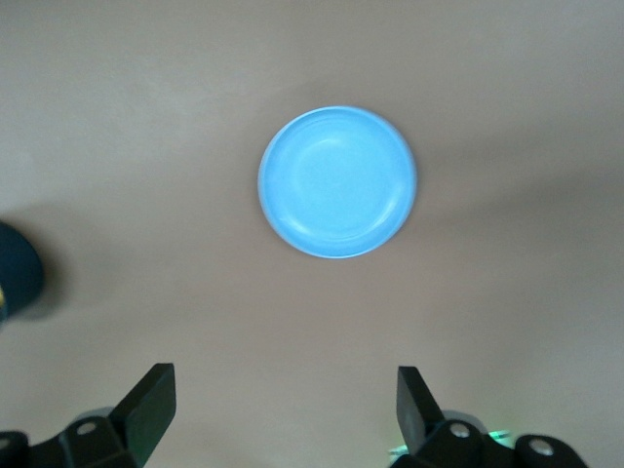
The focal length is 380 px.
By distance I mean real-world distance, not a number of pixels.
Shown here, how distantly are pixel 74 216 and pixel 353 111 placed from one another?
0.432 m

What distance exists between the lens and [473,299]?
21.67 inches

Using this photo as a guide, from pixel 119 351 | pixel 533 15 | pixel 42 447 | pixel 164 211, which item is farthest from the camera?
pixel 119 351

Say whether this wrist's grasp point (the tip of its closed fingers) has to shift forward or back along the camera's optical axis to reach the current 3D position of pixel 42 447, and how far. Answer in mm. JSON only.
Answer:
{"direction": "back", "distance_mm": 58}

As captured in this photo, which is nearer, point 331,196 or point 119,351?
point 331,196

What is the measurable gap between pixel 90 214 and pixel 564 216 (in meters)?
0.668

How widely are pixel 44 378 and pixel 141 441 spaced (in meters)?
0.702

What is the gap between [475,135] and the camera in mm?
479

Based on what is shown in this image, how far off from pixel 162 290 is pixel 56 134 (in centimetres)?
26.4

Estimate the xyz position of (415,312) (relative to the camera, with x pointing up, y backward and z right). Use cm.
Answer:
(-11.5, -56.4, 15.1)

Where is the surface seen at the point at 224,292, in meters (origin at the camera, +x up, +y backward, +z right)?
(-0.086, -0.575, -0.137)

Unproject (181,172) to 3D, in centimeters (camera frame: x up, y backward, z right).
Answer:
(8.8, -52.2, -18.4)

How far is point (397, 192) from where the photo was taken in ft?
1.636

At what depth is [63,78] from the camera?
0.493m

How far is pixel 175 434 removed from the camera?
67.4 cm

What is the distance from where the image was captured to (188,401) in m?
0.647

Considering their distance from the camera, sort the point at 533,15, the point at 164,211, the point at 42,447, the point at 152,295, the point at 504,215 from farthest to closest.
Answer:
1. the point at 152,295
2. the point at 164,211
3. the point at 504,215
4. the point at 533,15
5. the point at 42,447

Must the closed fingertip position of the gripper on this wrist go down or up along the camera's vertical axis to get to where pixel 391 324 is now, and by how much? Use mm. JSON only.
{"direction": "down", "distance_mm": 75}

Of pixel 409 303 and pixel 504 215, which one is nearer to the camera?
pixel 504 215

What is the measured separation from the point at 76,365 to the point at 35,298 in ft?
0.451

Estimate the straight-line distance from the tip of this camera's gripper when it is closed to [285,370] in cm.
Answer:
47.8

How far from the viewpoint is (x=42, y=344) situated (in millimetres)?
632

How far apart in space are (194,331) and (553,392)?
0.577m

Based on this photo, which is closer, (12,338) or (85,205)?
(85,205)

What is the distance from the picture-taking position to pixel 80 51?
18.93 inches

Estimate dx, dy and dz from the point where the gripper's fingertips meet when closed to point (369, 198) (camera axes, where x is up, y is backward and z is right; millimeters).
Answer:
(110, -345, 84)

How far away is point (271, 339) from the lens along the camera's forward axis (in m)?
0.596
